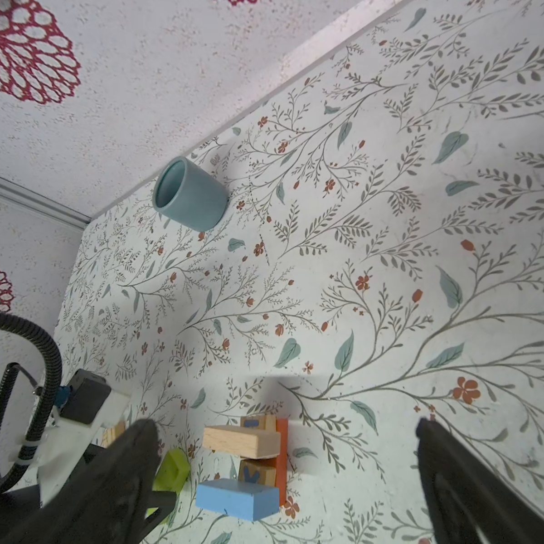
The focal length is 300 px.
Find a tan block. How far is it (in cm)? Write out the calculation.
Location: (238, 441)
Edge pixels: (203, 438), (280, 446)
Size in pixels = √((280 − 203)² + (446 − 438)²) = 77 px
True size ≈ 6.3 cm
Depth = focal length × true size ÷ size in pixels = 300 × 6.3 ÷ 77 = 24.5 cm
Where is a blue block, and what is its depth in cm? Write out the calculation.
Location: (236, 499)
Edge pixels: (196, 490), (279, 507)
Size in pixels = √((279 − 196)² + (507 − 490)²) = 85 px
True size ≈ 6.5 cm
Depth = focal length × true size ÷ size in pixels = 300 × 6.5 ÷ 85 = 22.9 cm
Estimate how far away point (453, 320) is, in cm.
21.9
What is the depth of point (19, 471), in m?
0.236
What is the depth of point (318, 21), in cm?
41.2
